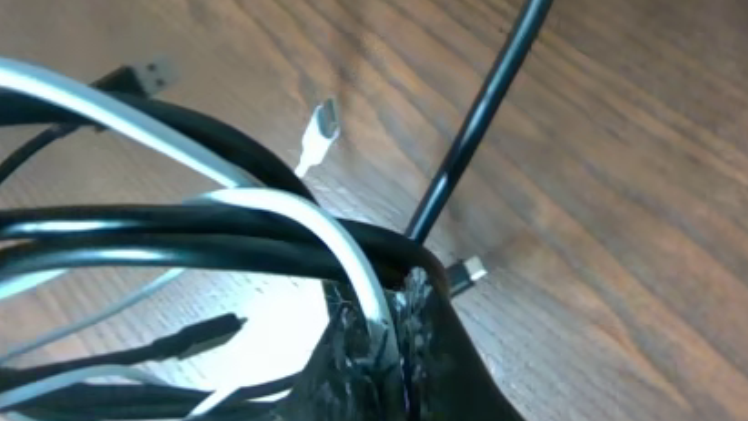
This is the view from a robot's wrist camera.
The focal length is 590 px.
**Tell me which way, left or right, the TCP should go for the white plug located at column 323, row 128.
A: right B: left**
B

**Does the TCP fall short of the white plug located at column 323, row 128 after 400 mm along its heading?
A: No B: Yes**
A

